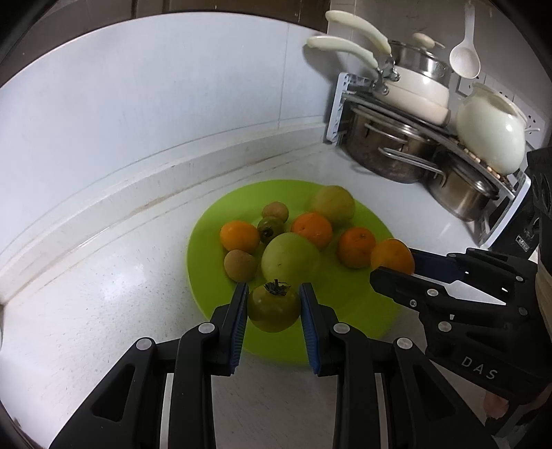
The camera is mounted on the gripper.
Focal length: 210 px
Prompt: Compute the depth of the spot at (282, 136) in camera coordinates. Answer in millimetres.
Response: 348 mm.

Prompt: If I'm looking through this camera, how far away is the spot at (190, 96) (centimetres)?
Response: 21.4 cm.

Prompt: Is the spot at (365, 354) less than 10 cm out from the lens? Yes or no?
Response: Yes.

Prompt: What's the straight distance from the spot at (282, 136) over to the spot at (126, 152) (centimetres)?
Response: 25.7 cm.

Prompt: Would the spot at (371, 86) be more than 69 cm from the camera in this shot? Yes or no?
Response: No.

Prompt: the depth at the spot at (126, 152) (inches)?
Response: 7.9 in.

